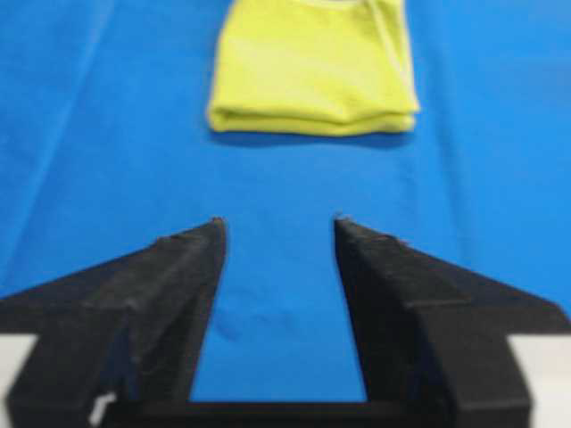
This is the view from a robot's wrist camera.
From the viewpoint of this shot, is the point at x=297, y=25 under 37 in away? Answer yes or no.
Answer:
yes
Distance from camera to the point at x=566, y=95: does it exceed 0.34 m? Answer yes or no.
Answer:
yes
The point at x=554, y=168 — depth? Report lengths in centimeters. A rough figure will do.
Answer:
about 39 cm
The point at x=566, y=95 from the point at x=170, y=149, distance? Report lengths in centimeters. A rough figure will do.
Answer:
about 30 cm
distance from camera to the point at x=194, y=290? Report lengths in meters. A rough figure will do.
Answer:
about 0.13 m
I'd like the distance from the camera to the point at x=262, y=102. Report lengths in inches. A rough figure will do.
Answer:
about 16 in
